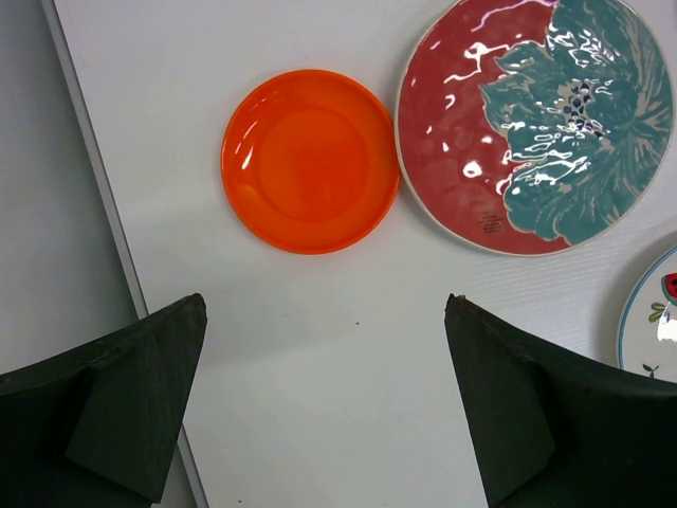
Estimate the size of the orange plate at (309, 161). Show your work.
True size ≈ 15.1 cm
Opposite edges: (293, 71), (324, 253)
Size in the image = sqrt((324 - 293)^2 + (253 - 71)^2) = 185 px
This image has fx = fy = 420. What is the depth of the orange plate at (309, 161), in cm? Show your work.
Distance from the camera = focal length * true size / size in the image = 420 * 15.1 / 185 = 34.3 cm
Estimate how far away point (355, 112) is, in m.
0.343
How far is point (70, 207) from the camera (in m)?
0.398
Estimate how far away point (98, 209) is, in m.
0.406
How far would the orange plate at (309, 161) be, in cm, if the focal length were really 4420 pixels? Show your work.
Distance from the camera = focal length * true size / size in the image = 4420 * 15.1 / 185 = 360.8 cm
